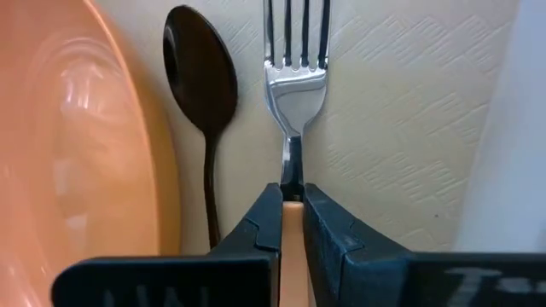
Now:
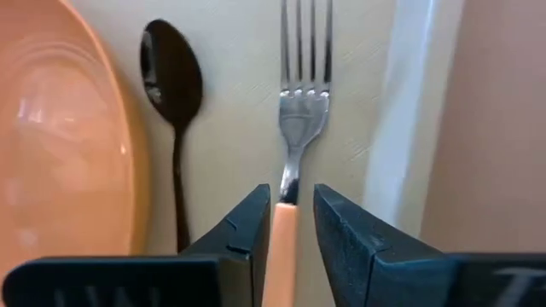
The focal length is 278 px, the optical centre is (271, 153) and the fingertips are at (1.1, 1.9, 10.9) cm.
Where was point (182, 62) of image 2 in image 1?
[208, 51]
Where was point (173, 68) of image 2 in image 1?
[198, 59]
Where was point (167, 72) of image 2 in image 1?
[191, 63]
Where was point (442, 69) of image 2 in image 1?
out of view
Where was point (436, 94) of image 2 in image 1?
out of view
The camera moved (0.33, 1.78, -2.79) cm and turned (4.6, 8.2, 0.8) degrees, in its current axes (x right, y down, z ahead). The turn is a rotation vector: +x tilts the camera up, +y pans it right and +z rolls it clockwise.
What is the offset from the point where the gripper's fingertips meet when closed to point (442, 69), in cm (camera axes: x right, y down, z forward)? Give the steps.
In image 1: out of view, so can't triangulate
Depth by eye ≈ 11.0 cm
Right of the camera ≈ 6.9 cm
Down from the camera ≈ -3.4 cm
Offset = (right, down, depth) - fingertips = (6.9, -3.4, 11.0) - (1.1, 1.9, 10.9) = (5.8, -5.3, 0.1) cm
Between the fingers? no
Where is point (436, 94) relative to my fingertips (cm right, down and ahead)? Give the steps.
In image 1: out of view, so can't triangulate
Depth by eye ≈ 11.2 cm
Right of the camera = (x - centre x) · depth / focal length = (436 - 271) · 11.2 / 278 = 6.6 cm
Down from the camera = (y - centre y) · depth / focal length = (94 - 153) · 11.2 / 278 = -2.4 cm
Offset = (right, down, depth) - fingertips = (6.6, -2.4, 11.2) - (1.1, 1.9, 10.9) = (5.5, -4.3, 0.3) cm
Between the fingers? no
